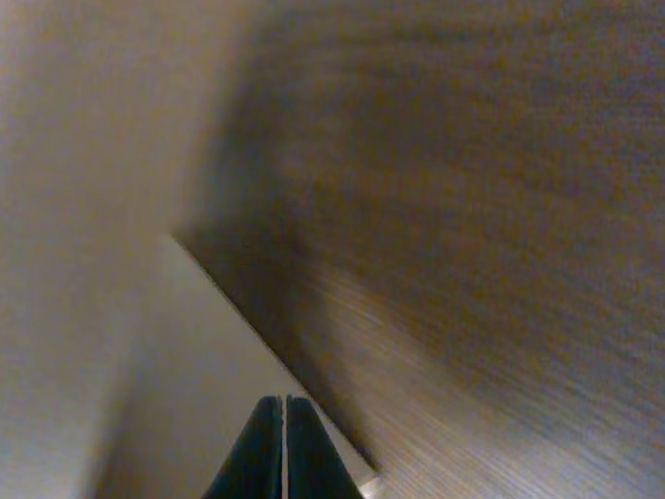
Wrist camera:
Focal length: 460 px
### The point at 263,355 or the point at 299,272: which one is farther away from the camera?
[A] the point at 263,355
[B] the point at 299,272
[A]

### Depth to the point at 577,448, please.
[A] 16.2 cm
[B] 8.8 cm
[B]

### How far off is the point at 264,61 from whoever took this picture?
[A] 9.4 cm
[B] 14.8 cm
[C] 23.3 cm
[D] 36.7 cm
[B]

